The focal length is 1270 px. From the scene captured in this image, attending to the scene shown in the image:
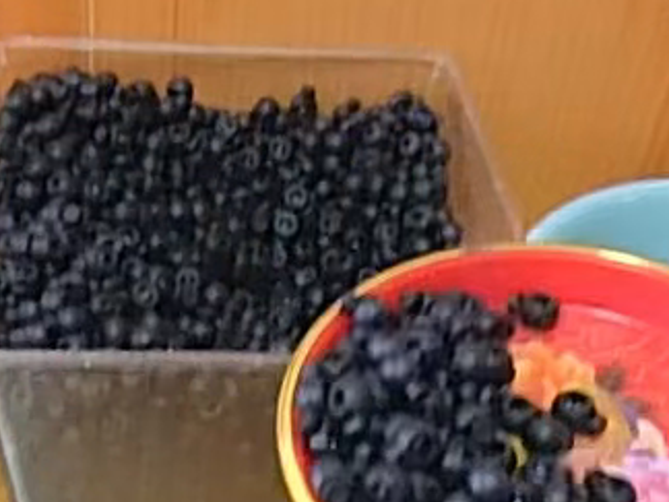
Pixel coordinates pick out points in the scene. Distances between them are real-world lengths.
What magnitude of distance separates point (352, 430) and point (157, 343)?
0.584ft

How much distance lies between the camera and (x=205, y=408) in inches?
23.92

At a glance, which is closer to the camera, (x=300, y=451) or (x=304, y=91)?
(x=300, y=451)

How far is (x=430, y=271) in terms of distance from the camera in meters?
0.55

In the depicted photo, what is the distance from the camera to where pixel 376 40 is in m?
0.79

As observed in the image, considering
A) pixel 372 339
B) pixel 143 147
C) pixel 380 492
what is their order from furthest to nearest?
pixel 143 147 → pixel 372 339 → pixel 380 492

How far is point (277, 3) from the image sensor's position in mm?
775

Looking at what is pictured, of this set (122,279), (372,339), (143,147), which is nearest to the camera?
(372,339)

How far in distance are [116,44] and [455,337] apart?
1.184 feet

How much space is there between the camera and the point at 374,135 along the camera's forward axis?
791 millimetres

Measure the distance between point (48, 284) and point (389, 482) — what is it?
0.26 m

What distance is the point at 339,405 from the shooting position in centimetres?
47.8

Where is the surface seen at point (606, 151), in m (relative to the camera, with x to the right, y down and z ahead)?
(0.175, -0.064, 0.851)

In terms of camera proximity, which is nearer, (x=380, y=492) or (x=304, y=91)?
(x=380, y=492)

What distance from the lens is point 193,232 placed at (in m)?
0.73

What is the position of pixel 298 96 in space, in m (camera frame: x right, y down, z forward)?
(-0.023, -0.096, 0.797)

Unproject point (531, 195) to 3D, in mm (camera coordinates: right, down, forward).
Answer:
(129, -36, 860)

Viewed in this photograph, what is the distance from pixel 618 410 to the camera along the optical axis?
520mm

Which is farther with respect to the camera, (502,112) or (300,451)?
(502,112)

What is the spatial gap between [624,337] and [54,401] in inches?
10.61

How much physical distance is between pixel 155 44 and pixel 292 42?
8.4 cm

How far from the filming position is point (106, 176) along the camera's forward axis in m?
0.72

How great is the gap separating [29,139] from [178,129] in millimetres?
96
